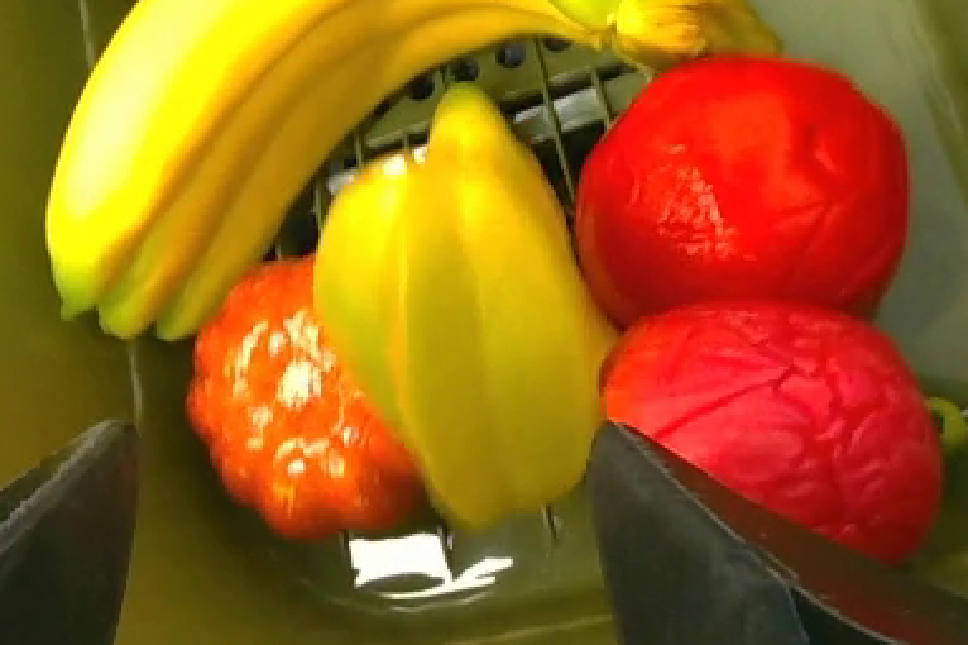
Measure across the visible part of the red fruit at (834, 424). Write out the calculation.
Physical size ≈ 6.4 cm
Edge pixels: (638, 327), (941, 478)
Size in the image = sqrt((941 - 638)^2 + (478 - 327)^2) = 339 px
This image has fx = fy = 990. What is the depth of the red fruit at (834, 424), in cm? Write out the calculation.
Distance from the camera = focal length * physical size / size in the image = 990 * 6.4 / 339 = 18.7 cm
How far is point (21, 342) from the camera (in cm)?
25.7
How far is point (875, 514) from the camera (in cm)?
18.1
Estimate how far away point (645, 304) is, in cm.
23.3
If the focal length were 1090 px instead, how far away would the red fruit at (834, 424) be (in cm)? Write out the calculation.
Distance from the camera = focal length * physical size / size in the image = 1090 * 6.4 / 339 = 20.6 cm
